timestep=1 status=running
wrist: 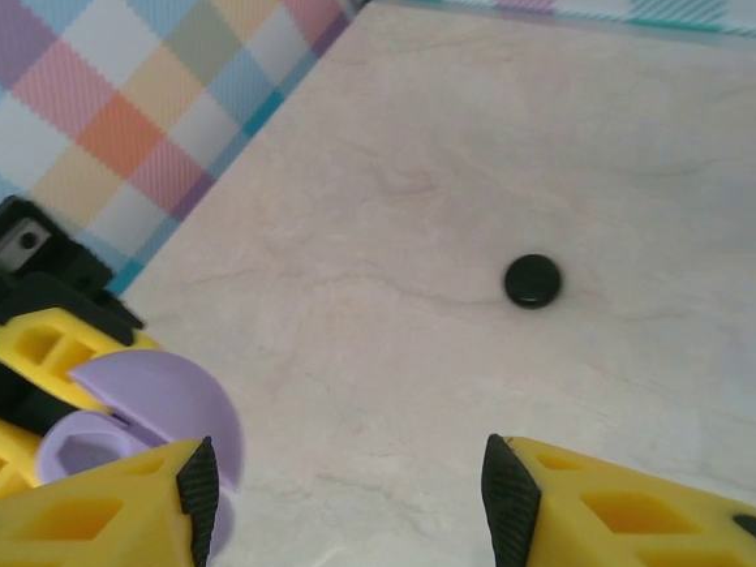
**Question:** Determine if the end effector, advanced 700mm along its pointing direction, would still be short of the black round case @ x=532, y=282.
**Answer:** no

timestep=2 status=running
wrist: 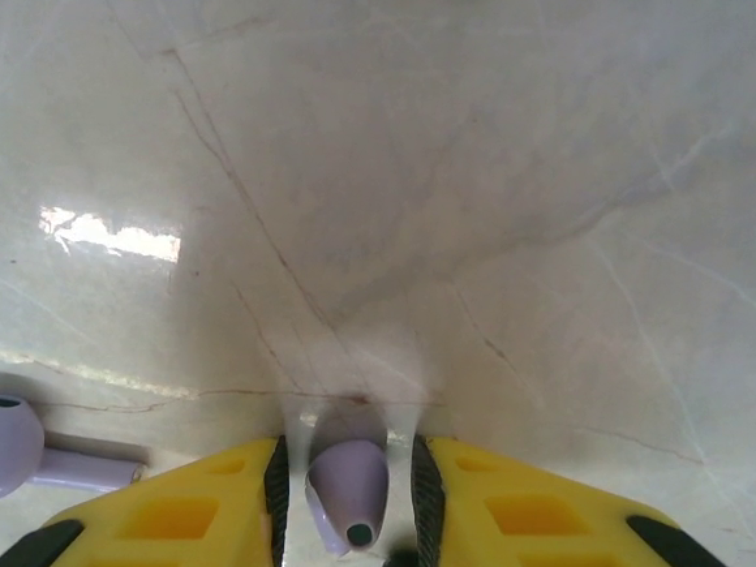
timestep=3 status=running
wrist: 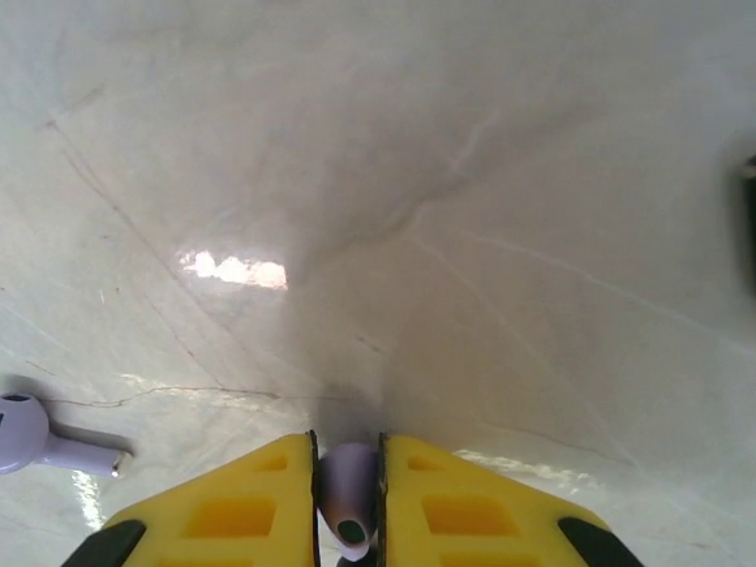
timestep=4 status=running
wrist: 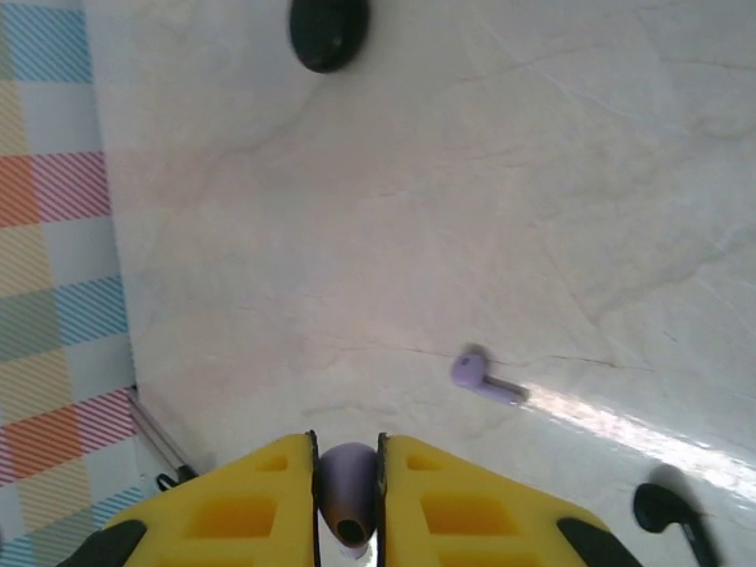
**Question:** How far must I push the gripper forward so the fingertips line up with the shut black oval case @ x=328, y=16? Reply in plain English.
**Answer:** Along where the gripper points, the separation between its tips and the shut black oval case @ x=328, y=16 is 202mm.

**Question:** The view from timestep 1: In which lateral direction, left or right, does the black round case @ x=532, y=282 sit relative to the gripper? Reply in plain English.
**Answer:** With the gripper as reference, the black round case @ x=532, y=282 sits to the right.

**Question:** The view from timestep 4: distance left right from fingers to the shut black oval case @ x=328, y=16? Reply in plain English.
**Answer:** With respect to the gripper tips, the lateral displacement of the shut black oval case @ x=328, y=16 is 9mm to the left.

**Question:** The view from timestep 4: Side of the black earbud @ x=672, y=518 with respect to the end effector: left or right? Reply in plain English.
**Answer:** To bring the tool in line with the black earbud @ x=672, y=518, nudge it right.

